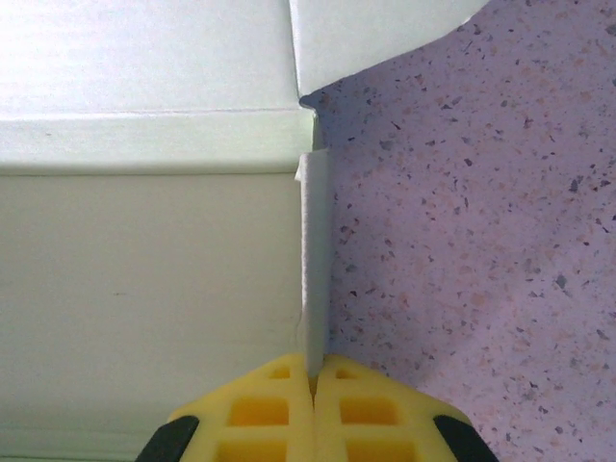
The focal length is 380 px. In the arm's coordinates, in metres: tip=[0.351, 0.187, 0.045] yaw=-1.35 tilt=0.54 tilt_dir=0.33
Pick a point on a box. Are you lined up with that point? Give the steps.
Box: at (166, 257)
Where the gripper would land: (320, 346)
Error right in the image ~ -0.053 m
Error up in the image ~ 0.029 m
Image right, in the arm's axes = (cos(yaw), sin(yaw)) = (cos(-1.35), sin(-1.35)) = (0.219, -0.976)
Image up, in the arm's axes = (-sin(yaw), cos(yaw)) = (0.976, 0.219)
Move = error right * image right + error up * image up = -0.053 * (0.219, -0.976) + 0.029 * (0.976, 0.219) = (0.017, 0.058) m
New position = tip + move = (0.351, 0.187) + (0.017, 0.058) = (0.368, 0.245) m
Distance to move = sqrt(0.017**2 + 0.058**2) = 0.060 m
Lined up (within 0.02 m)? 0.060 >= 0.02, so no
